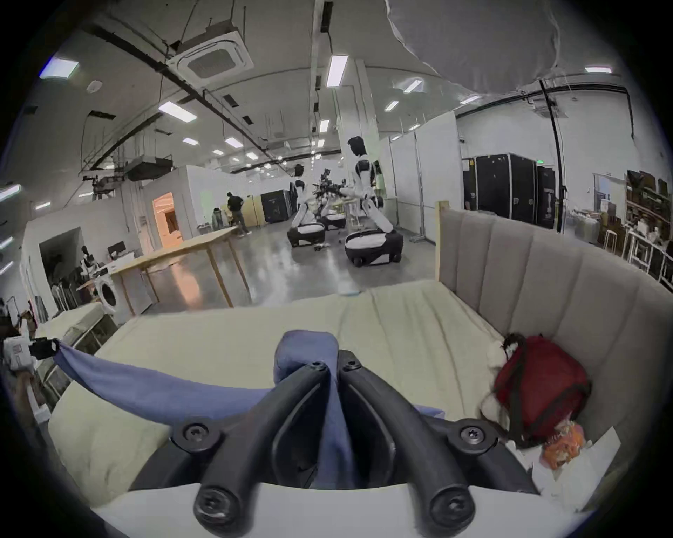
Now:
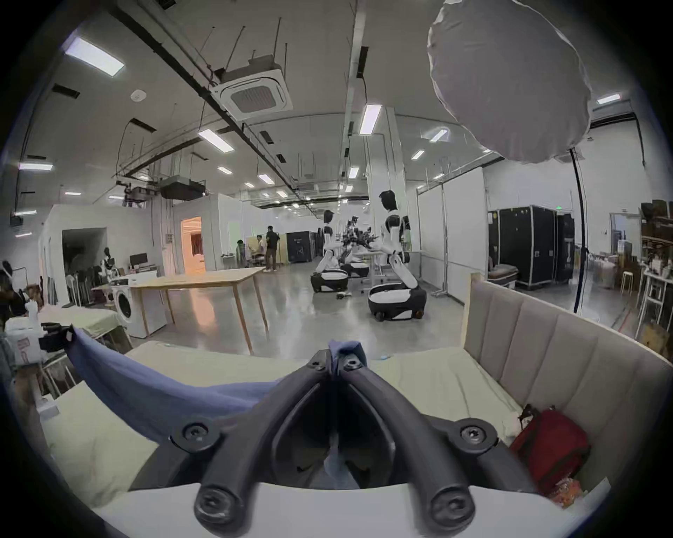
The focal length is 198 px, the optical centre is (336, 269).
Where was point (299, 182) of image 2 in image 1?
[268, 142]
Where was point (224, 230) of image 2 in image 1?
[197, 201]
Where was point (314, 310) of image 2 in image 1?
[294, 264]
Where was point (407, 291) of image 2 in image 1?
[382, 235]
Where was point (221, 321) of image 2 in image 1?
[204, 289]
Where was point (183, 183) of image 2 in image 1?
[150, 162]
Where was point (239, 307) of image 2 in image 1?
[217, 273]
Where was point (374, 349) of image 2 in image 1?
[351, 291]
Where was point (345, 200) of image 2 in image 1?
[318, 155]
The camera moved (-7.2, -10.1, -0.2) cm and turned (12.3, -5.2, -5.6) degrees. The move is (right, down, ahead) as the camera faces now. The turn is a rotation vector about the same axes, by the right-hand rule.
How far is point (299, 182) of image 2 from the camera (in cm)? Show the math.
Same point in image 1: (268, 142)
Lens distortion: too large to triangulate
Estimated depth ≈ 814.4 cm
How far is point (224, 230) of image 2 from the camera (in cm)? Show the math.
Same point in image 1: (197, 201)
Lens distortion: too large to triangulate
Estimated depth ≈ 635.3 cm
